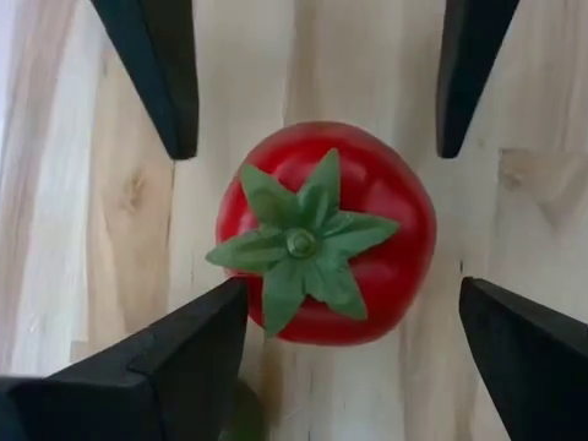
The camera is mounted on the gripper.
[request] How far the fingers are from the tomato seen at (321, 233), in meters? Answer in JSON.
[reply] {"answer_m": 0.021}
